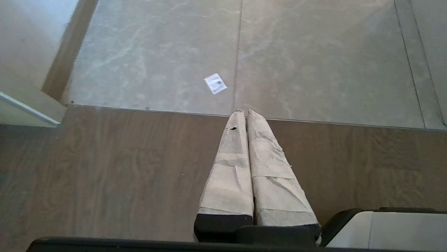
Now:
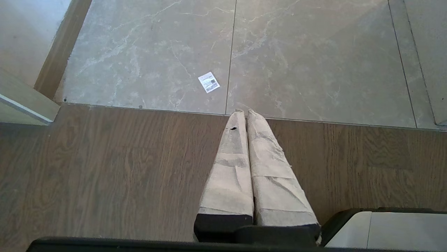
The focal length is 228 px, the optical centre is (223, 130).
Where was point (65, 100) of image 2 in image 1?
[72, 102]
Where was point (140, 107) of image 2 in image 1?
[147, 108]
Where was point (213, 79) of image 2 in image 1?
[219, 81]
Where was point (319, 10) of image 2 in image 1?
[325, 11]
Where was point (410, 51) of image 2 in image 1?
[417, 51]
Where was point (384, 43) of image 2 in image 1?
[390, 43]
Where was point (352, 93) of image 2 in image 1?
[359, 93]
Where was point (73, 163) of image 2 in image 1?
[80, 165]
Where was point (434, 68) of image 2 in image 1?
[442, 68]
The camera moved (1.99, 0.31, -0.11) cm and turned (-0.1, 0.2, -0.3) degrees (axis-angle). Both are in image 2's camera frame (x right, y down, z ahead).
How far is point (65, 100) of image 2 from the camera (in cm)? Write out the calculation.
In image 1: (72, 102)
Lens distortion: small
With the camera's turn undone = (72, 102) rotated by (0.1, -0.2, 0.3) degrees = (71, 101)
Shift in x = 71 - 65 = 6 px, too small to triangulate
Depth ≈ 76.7 cm
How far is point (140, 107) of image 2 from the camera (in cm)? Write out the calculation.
In image 1: (147, 108)
Lens distortion: small
With the camera's turn undone = (147, 108) rotated by (0.1, -0.2, 0.3) degrees = (146, 107)
Shift in x = 146 - 140 = 6 px, too small to triangulate
Depth ≈ 75.5 cm
